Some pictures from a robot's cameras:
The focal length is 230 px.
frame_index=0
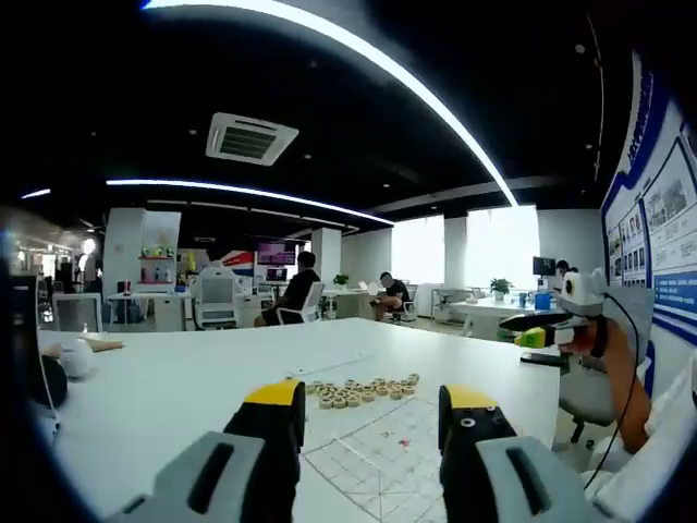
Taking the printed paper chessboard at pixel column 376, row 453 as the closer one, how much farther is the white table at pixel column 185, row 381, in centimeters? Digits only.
12.0
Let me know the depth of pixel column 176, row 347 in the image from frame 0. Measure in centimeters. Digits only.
59.1
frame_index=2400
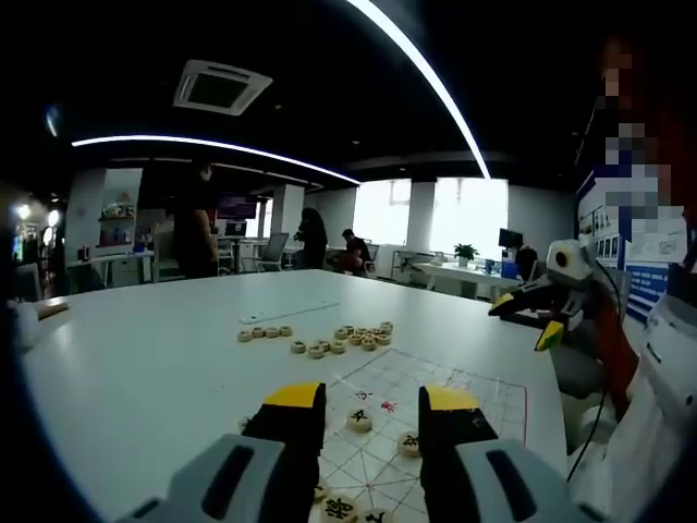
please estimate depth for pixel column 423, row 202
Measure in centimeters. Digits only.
493.8
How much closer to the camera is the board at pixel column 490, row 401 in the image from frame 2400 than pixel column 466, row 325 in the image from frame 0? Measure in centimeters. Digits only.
213.8
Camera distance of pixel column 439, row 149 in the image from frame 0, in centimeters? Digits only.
267.6
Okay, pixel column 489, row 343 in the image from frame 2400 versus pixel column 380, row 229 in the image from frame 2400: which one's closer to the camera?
pixel column 489, row 343 in the image from frame 2400
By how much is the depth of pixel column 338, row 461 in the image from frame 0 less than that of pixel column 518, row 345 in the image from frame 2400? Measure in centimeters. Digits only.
16.7
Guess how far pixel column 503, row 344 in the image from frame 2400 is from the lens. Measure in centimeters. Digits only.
42.5
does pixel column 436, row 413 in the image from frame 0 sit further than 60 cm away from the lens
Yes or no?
no
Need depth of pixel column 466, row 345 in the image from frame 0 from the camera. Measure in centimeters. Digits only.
82.9
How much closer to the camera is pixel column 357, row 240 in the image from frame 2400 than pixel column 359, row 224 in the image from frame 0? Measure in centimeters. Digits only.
226.6
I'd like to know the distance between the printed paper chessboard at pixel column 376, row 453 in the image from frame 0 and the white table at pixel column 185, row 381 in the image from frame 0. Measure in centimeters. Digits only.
46.8
